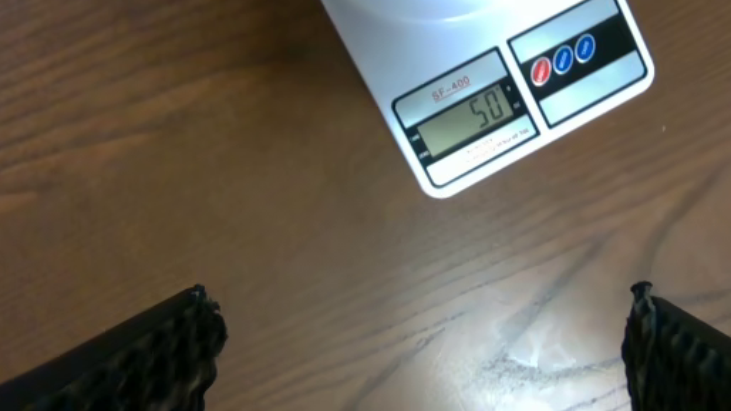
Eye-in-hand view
Operator: Project the fingertip-to-display at pixel [477, 111] vector onto the approach axis: how long is it?
Robot: Approx. 17.1 centimetres
Operator: Is the display at pixel [477, 111] leftwards compared to the claw? (Y/N)
Robot: N
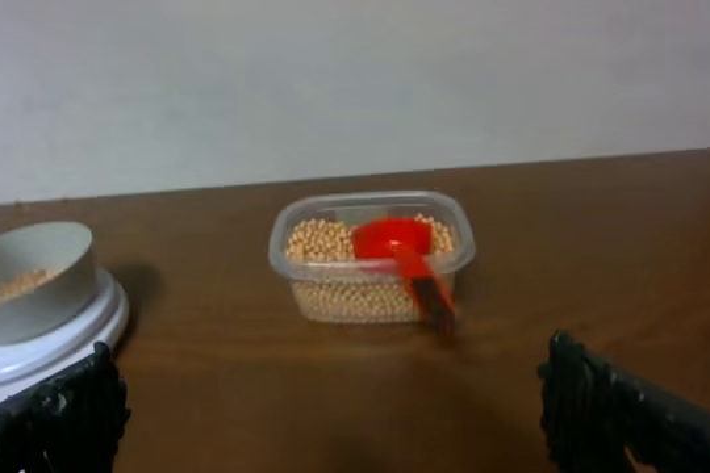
Operator: Project the fingertip-to-little white bowl at pixel [16, 315] vector onto the approach axis: how long is it?
Robot: Approx. 17.1 centimetres
Operator: Is the little white bowl at pixel [16, 315] leftwards compared to the claw? (Y/N)
Robot: Y
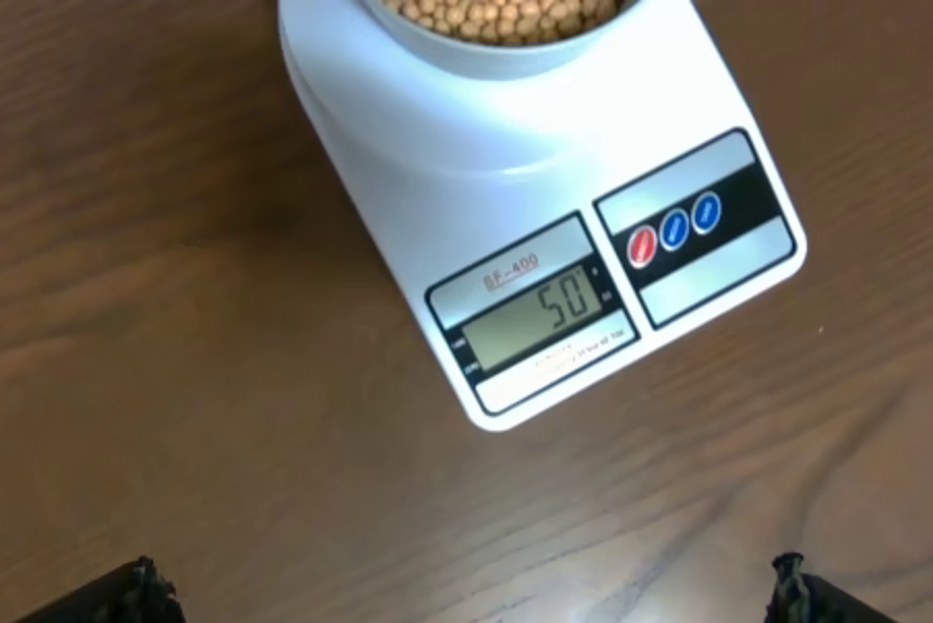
Operator: Project the fingertip-to-display vector onto the approach axis: how long is it?
Robot: Approx. 17.0 centimetres
Operator: Is the scale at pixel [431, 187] leftwards compared to the claw? (Y/N)
Robot: Y
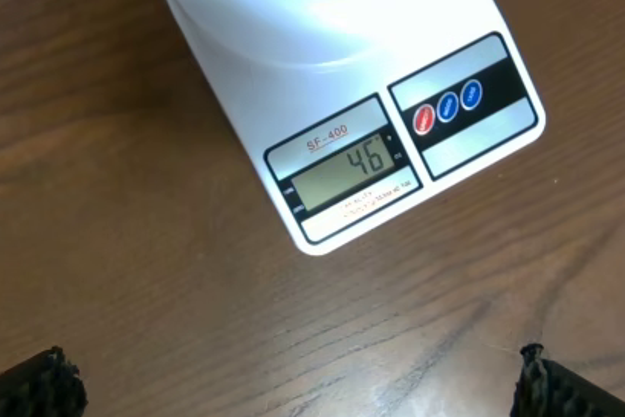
Operator: Project the fingertip-to-flat white scale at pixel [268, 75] vector onto the approach axis: how long is it?
Robot: Approx. 18.3 centimetres
Operator: Is the flat white scale leftwards compared to the claw? (Y/N)
Robot: Y
